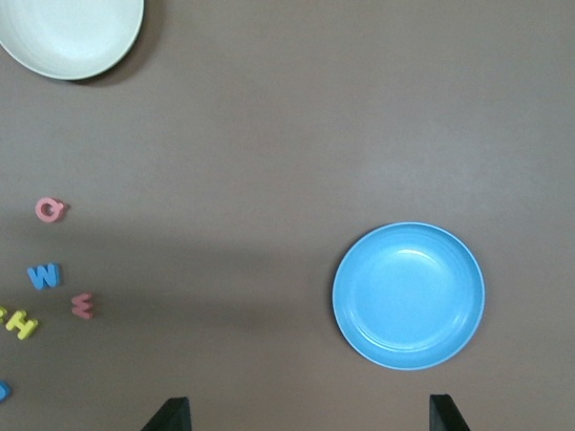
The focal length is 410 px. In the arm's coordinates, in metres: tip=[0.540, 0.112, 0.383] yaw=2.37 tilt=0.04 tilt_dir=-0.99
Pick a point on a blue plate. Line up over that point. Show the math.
Blue plate: pixel (408, 295)
Where the gripper would land: (339, 269)
Offset right in the picture ≈ 0.093 m
Offset up in the picture ≈ -0.039 m
Picture right, in the arm's axes = (cos(yaw), sin(yaw)) = (cos(2.37), sin(2.37)) = (-0.717, 0.697)
Picture up, in the arm's axes = (-sin(yaw), cos(yaw)) = (-0.697, -0.717)
Move = offset right × picture right + offset up × picture up = 0.093 × (-0.717, 0.697) + (-0.039) × (-0.697, -0.717) = (-0.039, 0.093) m
Goal = tip + move = (0.540, 0.112) + (-0.039, 0.093) = (0.501, 0.205) m
Distance to move = √((-0.039)² + 0.093²) = 0.101 m
Lined up before moving (within 0.02 m)? 0.101 ≥ 0.02, so no
